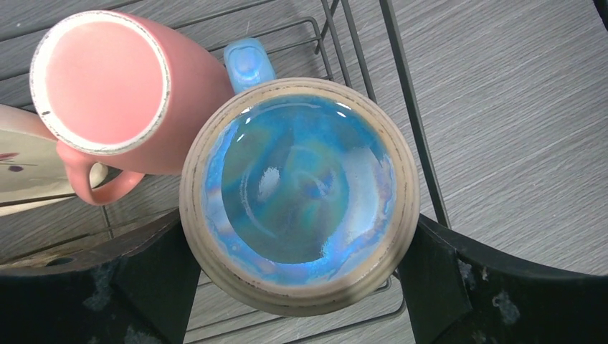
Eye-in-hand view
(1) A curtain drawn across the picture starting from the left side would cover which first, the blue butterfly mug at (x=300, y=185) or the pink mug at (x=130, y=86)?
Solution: the pink mug
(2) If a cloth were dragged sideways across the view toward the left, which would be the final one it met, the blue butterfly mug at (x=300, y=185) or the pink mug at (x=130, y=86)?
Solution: the pink mug
